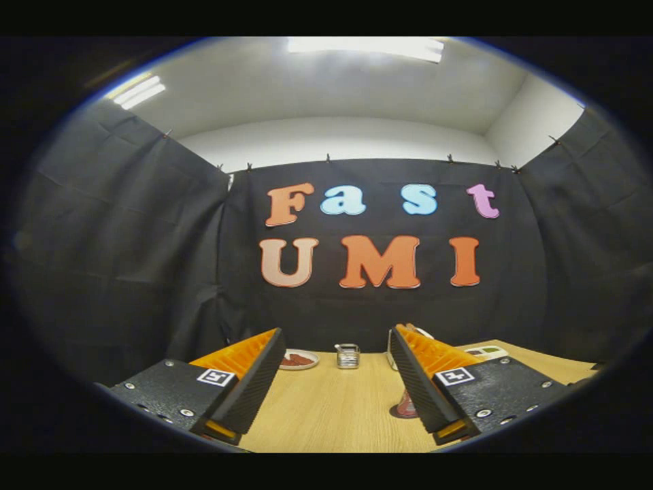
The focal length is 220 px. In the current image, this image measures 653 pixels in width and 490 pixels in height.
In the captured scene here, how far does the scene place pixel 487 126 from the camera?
154.4cm

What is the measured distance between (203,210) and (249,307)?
0.662m

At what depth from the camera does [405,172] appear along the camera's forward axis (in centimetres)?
115.5

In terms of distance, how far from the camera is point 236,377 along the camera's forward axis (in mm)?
73

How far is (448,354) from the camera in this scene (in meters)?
0.089

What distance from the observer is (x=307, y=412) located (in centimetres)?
42.9

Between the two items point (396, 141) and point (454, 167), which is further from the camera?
point (396, 141)

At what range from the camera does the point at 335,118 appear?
1.776 metres

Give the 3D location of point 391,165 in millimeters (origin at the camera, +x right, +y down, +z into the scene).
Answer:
(371, -534, 1176)

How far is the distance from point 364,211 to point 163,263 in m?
1.034

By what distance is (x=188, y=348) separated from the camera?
0.840 meters

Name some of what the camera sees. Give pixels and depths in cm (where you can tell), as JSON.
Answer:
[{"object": "round white coaster", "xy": [298, 360], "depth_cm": 83.2}, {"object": "small clear glass cup", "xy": [347, 355]}, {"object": "bottle", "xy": [406, 407]}, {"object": "pale wooden bench", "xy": [333, 415], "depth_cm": 42.2}]

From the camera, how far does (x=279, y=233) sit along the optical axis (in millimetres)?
1157

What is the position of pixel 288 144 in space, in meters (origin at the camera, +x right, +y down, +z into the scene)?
(-0.321, -0.974, 1.691)

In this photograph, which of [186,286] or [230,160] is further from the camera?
[230,160]

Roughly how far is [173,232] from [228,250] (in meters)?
0.346

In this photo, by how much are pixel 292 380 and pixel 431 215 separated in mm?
1083
